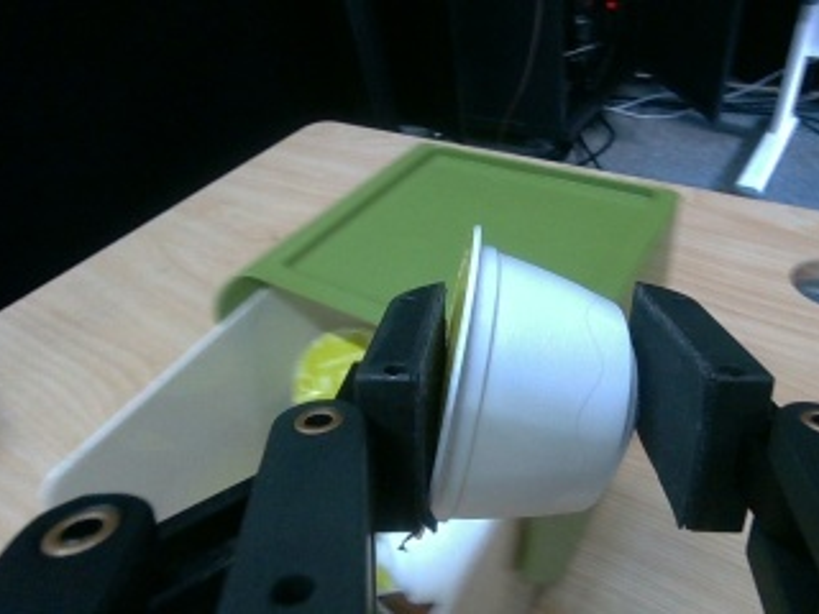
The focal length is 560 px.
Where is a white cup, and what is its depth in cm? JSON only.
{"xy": [538, 415], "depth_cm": 8.0}
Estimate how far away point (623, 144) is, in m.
1.75
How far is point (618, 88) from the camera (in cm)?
197.5
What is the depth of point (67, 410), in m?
0.35
